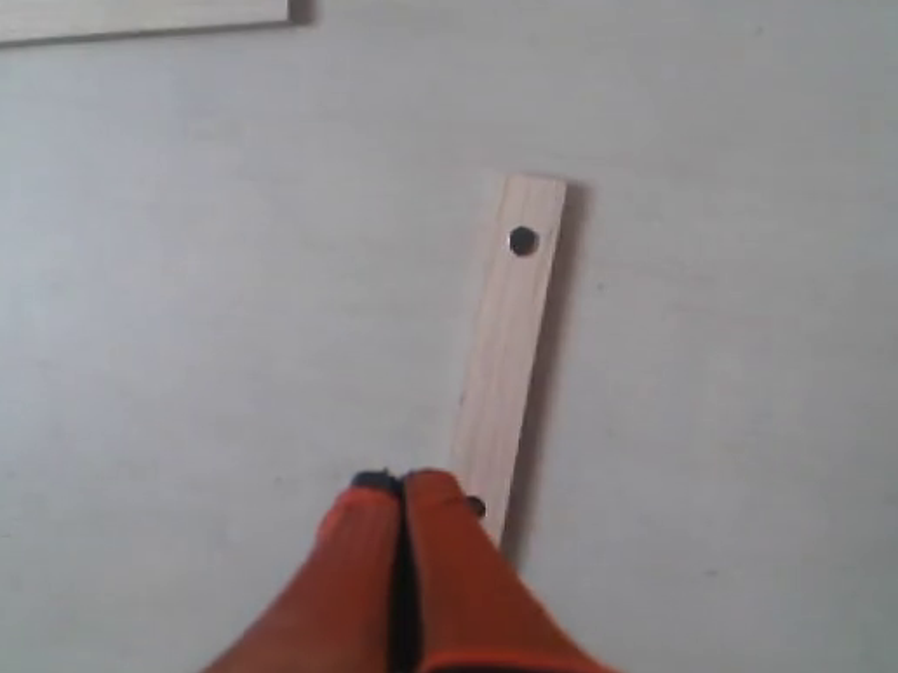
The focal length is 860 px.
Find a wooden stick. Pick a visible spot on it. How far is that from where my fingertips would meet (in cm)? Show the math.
Where the fingertips would meet: pixel (404, 533), depth ≈ 12.0 cm
Wooden stick: pixel (524, 233), depth ≈ 23.1 cm
Ahead = object depth - fingertip depth = 23.1 - 12.0 = 11.1 cm
Right of the fingertips ≈ 3.2 cm
Down from the fingertips ≈ -5.1 cm
Total distance = √(ahead² + right² + down²) = √(11.1² + 3.2² + (-5.1)²) = 12.6 cm
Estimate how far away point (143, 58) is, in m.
0.248
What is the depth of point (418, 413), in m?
0.239
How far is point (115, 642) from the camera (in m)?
0.257
